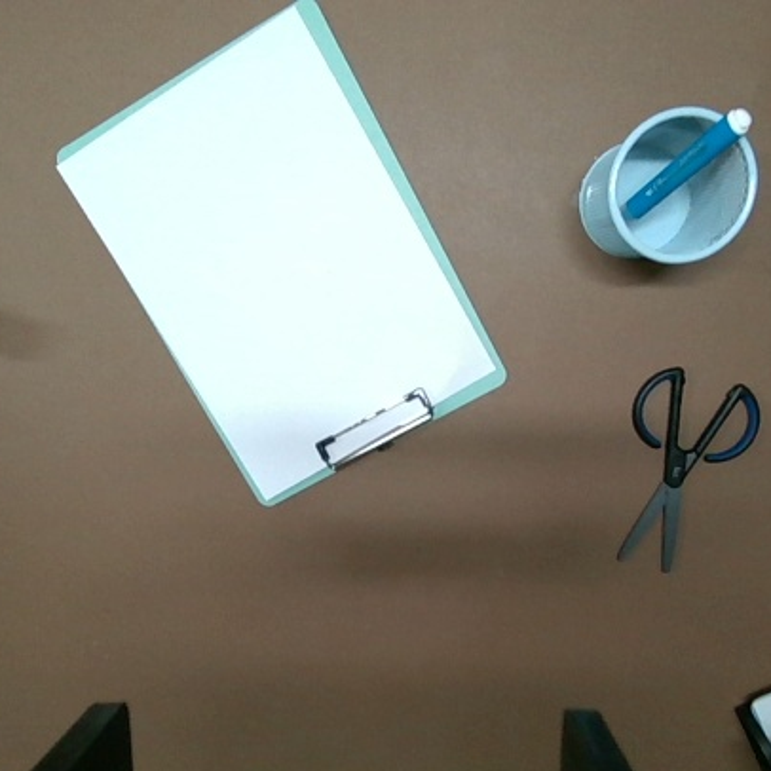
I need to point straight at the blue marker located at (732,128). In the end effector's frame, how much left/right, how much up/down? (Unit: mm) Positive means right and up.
(204, 220)
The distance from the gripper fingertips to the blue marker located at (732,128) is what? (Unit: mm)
412
